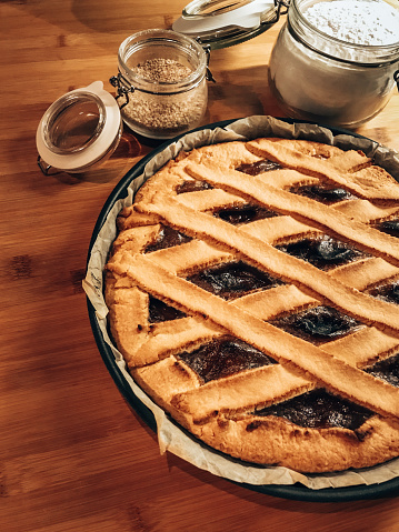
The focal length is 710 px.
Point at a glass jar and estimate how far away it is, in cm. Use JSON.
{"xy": [161, 83], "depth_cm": 54.8}
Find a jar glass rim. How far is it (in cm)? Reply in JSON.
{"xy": [161, 41], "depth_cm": 59.9}
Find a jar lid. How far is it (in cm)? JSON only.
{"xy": [79, 129], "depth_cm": 58.0}
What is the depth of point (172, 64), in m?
0.597
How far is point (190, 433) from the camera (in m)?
0.457
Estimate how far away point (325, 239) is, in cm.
53.0
